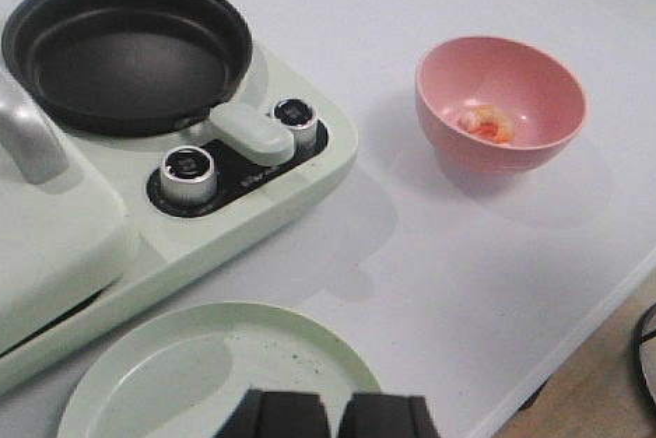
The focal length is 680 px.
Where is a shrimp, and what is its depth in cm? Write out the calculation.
Position in the image: (486, 122)
Opposite edges: (465, 113), (513, 132)
Apparent size = √((513 - 465)² + (132 - 113)²) = 52 px
True size ≈ 4.3 cm
Distance from the camera = focal length × true size / apparent size = 680 × 4.3 / 52 = 56.2 cm
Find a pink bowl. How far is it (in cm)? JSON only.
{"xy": [473, 72], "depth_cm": 58.0}
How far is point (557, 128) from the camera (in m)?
0.557
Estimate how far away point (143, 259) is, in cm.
39.6
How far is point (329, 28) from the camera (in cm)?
64.8
